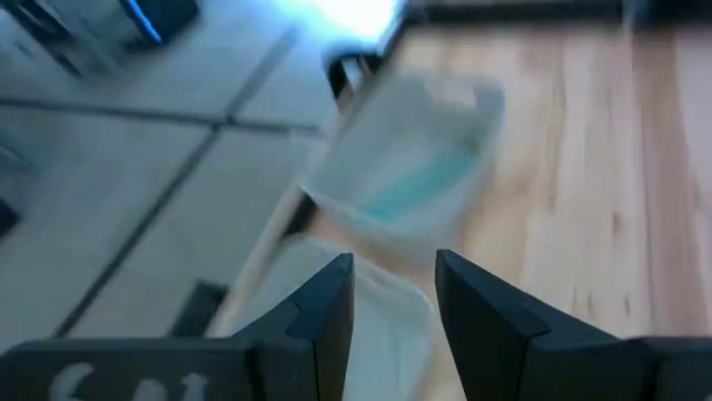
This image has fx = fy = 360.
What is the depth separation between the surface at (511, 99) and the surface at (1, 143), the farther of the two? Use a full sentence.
Behind the surface at (511, 99), at a greater camera distance, sits the surface at (1, 143), by 1.576 m.
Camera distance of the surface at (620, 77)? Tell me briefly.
The depth at the surface at (620, 77) is 0.419 m.
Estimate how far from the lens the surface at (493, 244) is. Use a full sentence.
The distance between the camera and the surface at (493, 244) comes out to 0.336 m.
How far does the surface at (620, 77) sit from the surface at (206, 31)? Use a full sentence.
The actual distance between the surface at (206, 31) and the surface at (620, 77) is close to 2.870 m.
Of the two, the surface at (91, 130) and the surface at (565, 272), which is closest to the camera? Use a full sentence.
Between the surface at (91, 130) and the surface at (565, 272), the one closer to the camera is the surface at (565, 272).
